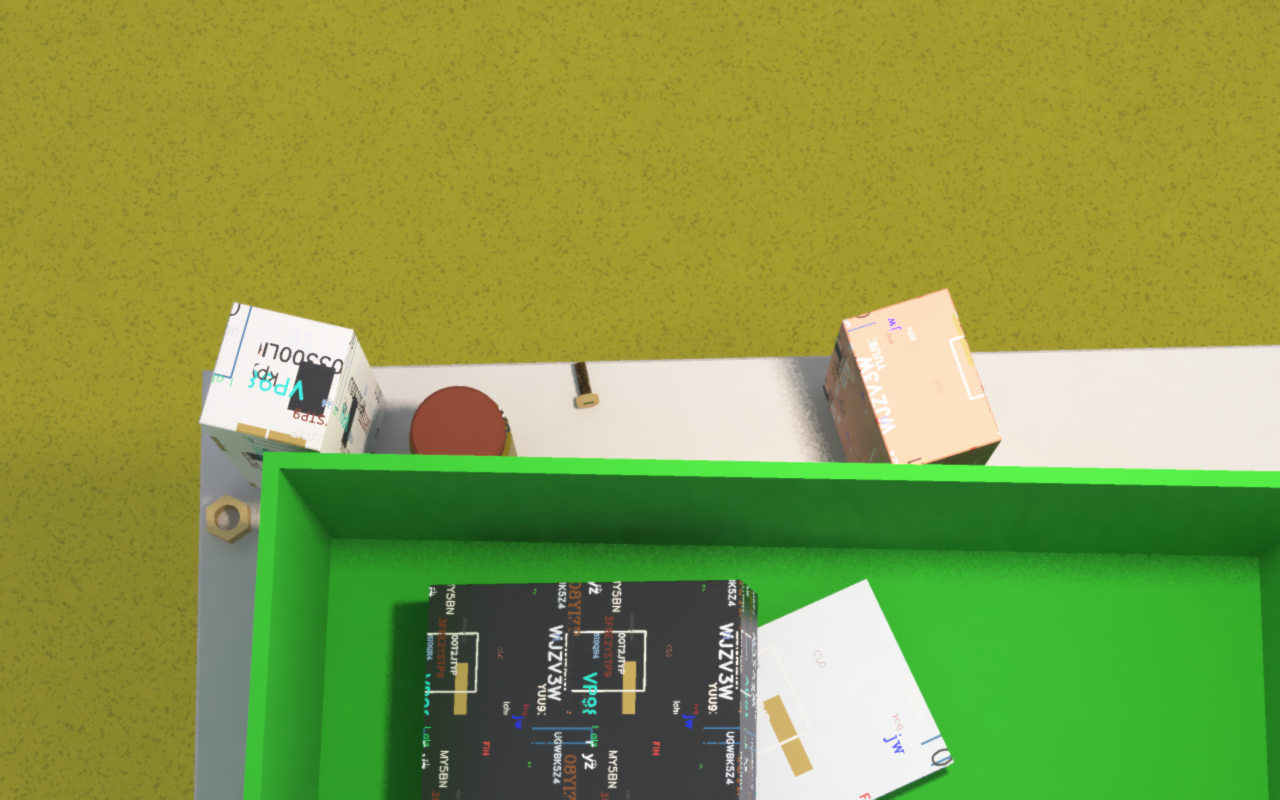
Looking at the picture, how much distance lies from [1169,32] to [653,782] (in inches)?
58.03

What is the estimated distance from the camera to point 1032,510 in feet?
4.46

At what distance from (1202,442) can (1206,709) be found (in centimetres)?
17.0

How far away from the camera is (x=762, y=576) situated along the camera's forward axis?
149.1 cm

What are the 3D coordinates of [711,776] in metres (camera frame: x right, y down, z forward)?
(0.041, 0.217, 1.372)

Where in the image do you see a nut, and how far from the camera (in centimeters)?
(223, 506), 149.5 centimeters

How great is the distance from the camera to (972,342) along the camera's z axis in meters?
2.51

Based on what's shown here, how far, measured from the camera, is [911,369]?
1.36m

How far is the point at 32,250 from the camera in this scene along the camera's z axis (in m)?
2.54

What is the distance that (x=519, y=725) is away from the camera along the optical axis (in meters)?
1.41

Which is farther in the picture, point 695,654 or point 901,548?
point 901,548

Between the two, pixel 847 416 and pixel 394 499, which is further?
pixel 847 416

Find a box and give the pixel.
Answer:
[909, 388]

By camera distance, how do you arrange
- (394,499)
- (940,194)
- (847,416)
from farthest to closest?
(940,194) → (847,416) → (394,499)

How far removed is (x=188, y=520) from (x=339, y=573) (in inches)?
39.98

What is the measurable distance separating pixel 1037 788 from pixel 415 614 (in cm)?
39.9

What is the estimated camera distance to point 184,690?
242.8cm

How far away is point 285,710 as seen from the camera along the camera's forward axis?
52.18 inches

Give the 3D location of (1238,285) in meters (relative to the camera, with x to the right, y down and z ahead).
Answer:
(0.634, -0.121, 2.522)
